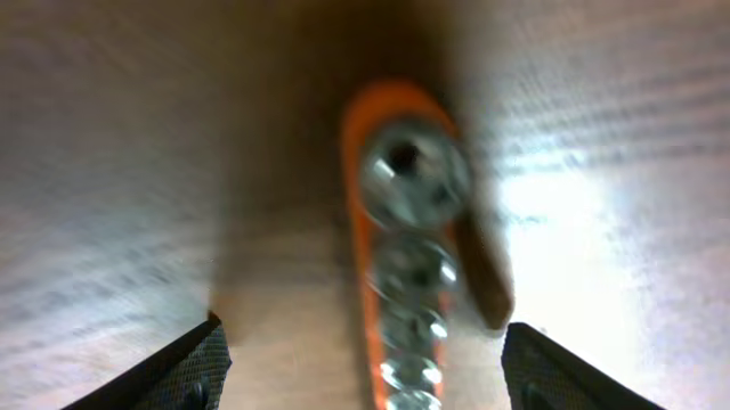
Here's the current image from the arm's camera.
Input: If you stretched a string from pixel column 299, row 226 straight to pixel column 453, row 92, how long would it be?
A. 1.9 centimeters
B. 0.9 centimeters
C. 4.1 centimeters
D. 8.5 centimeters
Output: C
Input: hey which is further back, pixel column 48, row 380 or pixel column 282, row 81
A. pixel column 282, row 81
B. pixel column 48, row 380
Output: B
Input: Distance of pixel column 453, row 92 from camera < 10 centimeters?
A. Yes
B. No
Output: A
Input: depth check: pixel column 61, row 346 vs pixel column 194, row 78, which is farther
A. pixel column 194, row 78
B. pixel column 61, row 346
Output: B
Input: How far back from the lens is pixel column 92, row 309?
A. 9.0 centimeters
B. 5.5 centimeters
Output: A
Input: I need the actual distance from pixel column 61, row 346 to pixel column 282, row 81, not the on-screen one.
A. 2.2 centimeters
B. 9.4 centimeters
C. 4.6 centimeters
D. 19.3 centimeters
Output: B
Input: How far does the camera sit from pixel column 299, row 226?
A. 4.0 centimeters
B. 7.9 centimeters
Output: B
